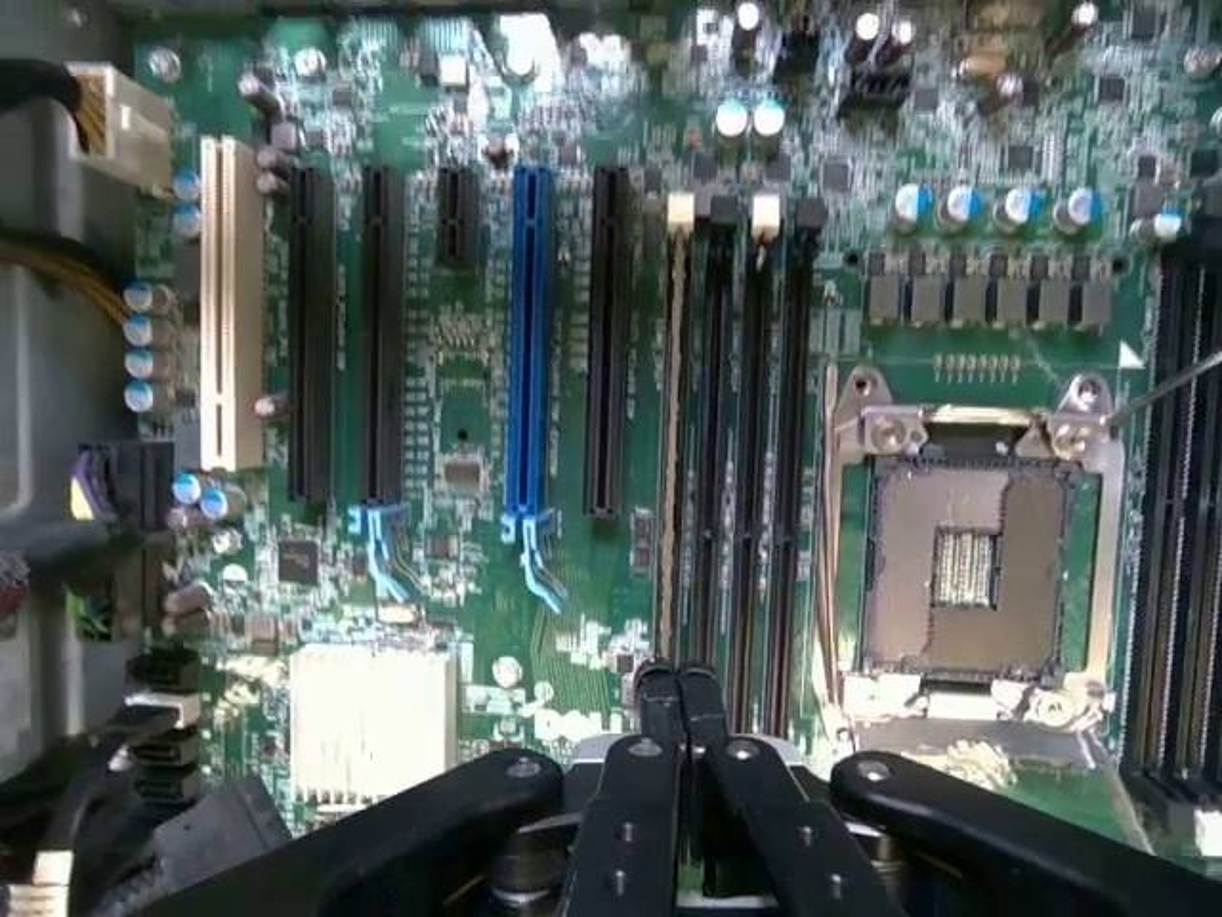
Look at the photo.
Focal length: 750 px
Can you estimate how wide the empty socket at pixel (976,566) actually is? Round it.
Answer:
Approximately 5cm.
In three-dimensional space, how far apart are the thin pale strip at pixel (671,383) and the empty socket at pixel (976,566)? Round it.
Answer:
Approximately 9cm.
